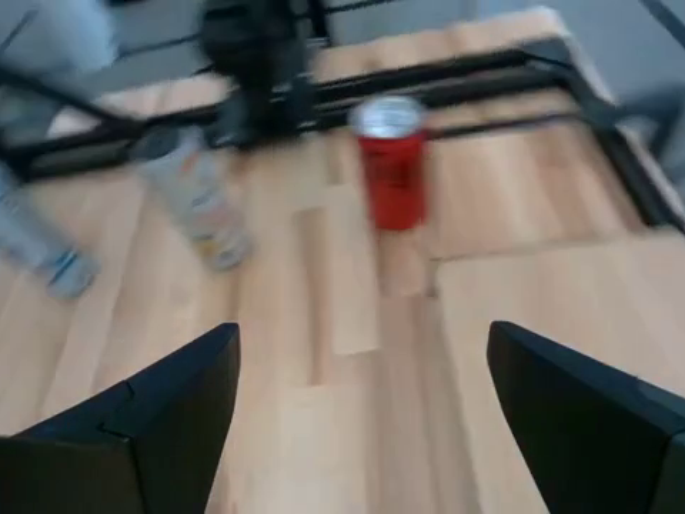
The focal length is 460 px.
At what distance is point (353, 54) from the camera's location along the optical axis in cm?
67.6

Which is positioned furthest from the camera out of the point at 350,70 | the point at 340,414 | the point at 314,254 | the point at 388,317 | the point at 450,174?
the point at 350,70

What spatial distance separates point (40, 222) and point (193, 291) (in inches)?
6.27

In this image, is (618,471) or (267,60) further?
(267,60)

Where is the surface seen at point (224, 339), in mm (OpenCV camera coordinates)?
(-24, 17, 95)

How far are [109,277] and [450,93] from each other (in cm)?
45.5

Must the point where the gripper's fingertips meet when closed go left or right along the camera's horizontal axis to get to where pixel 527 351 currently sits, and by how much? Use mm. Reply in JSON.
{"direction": "right", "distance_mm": 29}

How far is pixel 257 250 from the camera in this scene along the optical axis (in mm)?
493

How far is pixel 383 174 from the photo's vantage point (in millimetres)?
411

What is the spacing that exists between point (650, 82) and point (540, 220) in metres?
1.755

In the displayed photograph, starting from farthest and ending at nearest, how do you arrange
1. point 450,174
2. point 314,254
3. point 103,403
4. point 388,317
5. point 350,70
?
point 350,70, point 450,174, point 314,254, point 388,317, point 103,403

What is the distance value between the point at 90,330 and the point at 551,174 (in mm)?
503

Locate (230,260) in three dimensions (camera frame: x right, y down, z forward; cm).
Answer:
(-11.4, 0.4, 46.8)

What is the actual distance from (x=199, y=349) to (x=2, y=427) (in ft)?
1.496

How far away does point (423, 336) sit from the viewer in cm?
40.7

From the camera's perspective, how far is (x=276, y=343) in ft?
1.393

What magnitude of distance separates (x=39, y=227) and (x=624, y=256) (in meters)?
0.520

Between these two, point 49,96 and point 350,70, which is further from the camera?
point 350,70

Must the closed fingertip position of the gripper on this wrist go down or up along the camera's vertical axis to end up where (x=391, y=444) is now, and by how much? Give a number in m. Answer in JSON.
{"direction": "down", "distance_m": 0.126}

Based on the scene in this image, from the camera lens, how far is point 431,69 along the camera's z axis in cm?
60.7

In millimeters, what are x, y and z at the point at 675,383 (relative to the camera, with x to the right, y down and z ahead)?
(221, 84, 312)

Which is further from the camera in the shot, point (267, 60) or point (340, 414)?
point (267, 60)

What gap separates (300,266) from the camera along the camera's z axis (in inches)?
18.60

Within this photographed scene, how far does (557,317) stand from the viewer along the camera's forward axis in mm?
350

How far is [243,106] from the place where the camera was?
0.565 metres

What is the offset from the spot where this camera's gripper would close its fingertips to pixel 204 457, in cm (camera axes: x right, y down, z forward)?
(-3.2, 1.8, -2.6)

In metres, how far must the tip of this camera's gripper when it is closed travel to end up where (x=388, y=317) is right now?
0.318
